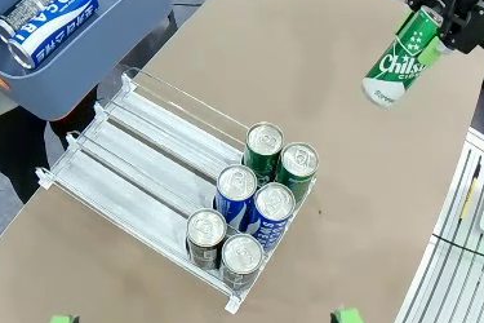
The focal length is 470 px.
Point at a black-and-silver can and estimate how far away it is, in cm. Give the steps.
Location: (207, 231)
Endpoints: (186, 239), (223, 239)
Apparent size = 223 - 186 = 37 px
Actual size ~ 4.7 cm
Distance from the camera = focal length * actual size / apparent size = 470 * 4.7 / 37 = 59.7 cm
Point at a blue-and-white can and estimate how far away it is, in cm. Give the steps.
Location: (238, 180)
Endpoints: (216, 195), (252, 198)
Apparent size = sqrt((252 - 216)**2 + (198 - 195)**2) = 36 px
Actual size ~ 4.6 cm
Distance from the camera = focal length * actual size / apparent size = 470 * 4.6 / 36 = 60.1 cm
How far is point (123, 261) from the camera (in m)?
0.689
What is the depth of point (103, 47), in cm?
57.5
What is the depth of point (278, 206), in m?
0.578
